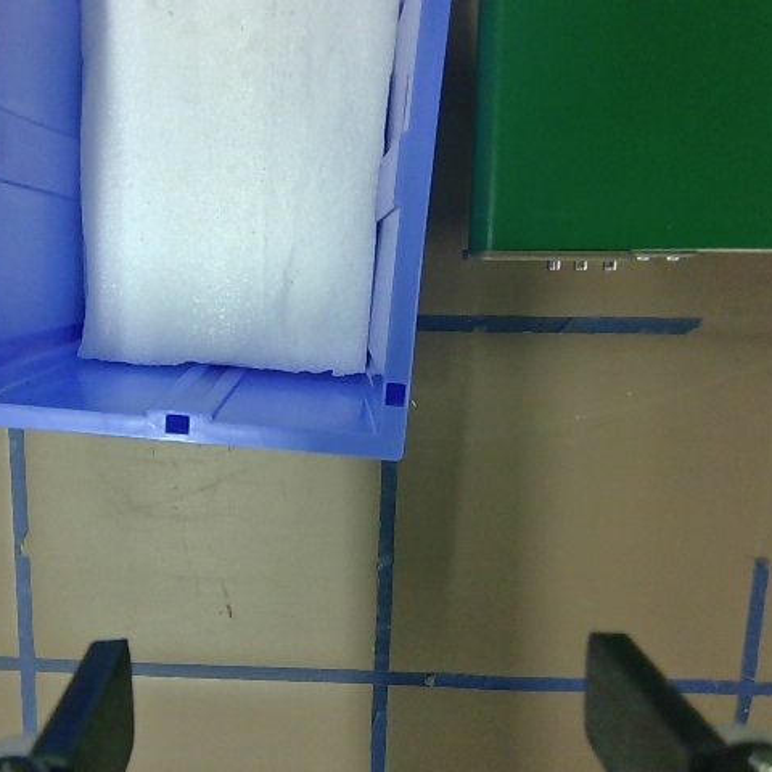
Check whether the blue bin at [21, 378] sits less than 11 centimetres away from the jaw tips.
1) No 2) Yes
1
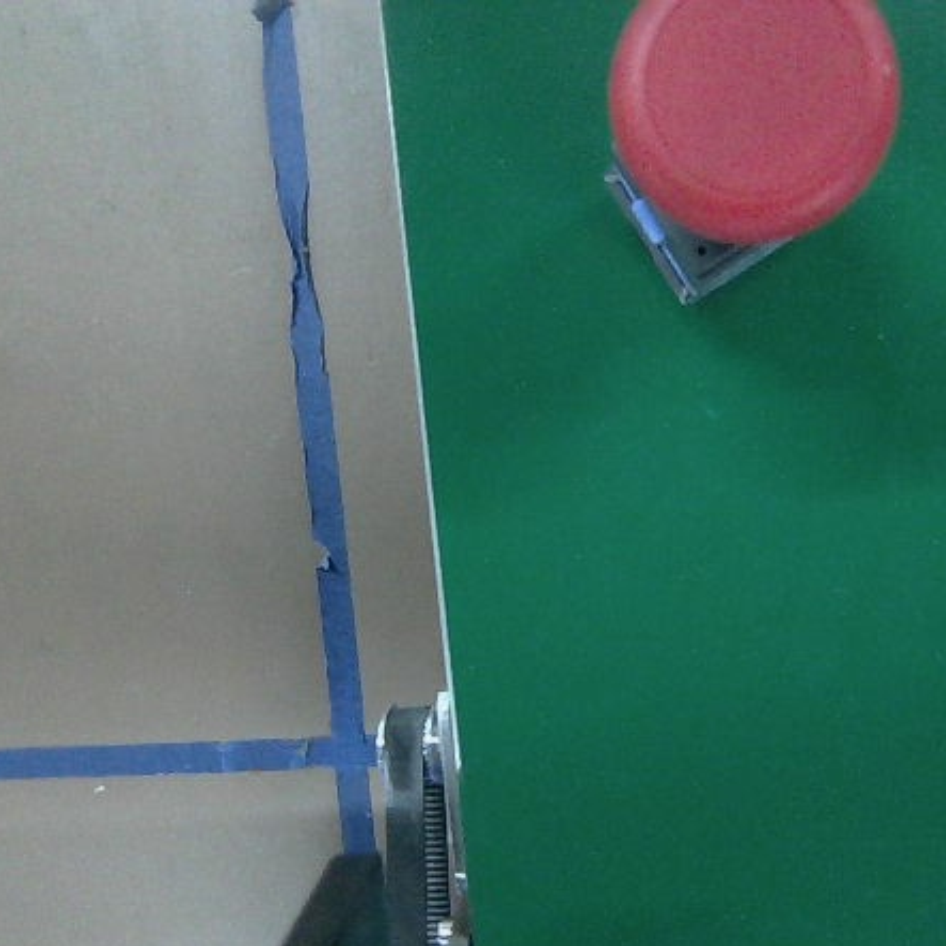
Check whether the red button at [754, 107] sits less than 6 centimetres away from the jaw tips.
1) Yes 2) No
2
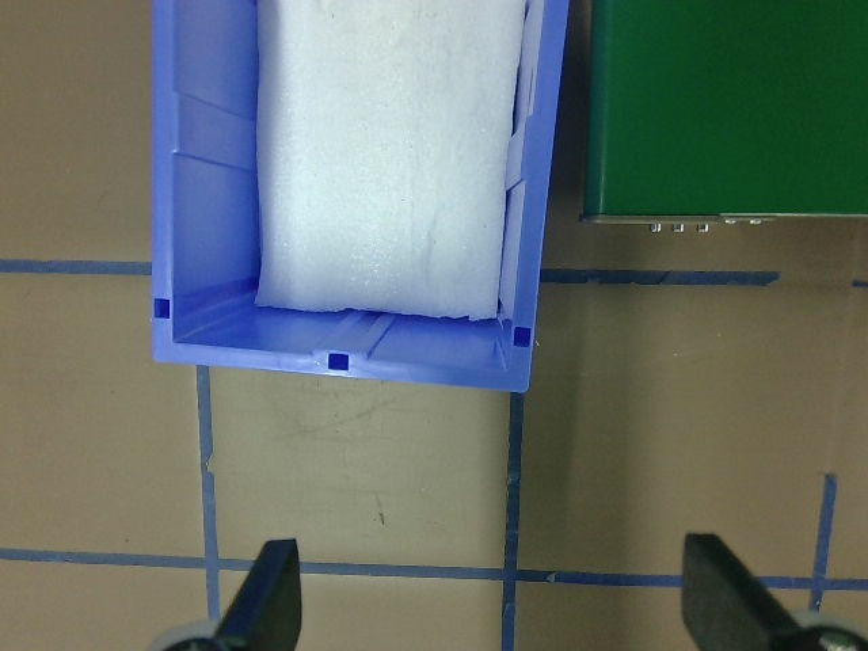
Check whether the blue bin at [209, 322] sits less than 20 centimetres away from the jaw tips.
1) Yes 2) No
2
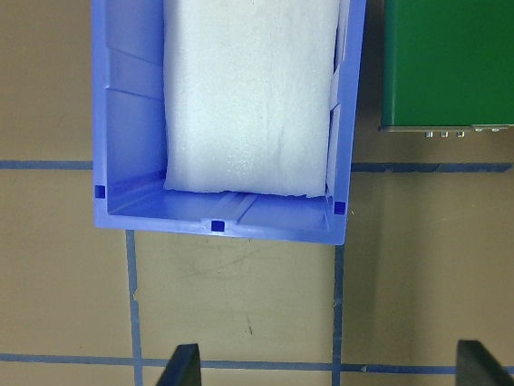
Check whether the blue bin at [131, 200] sits less than 15 centimetres away from the jaw tips.
1) Yes 2) No
2
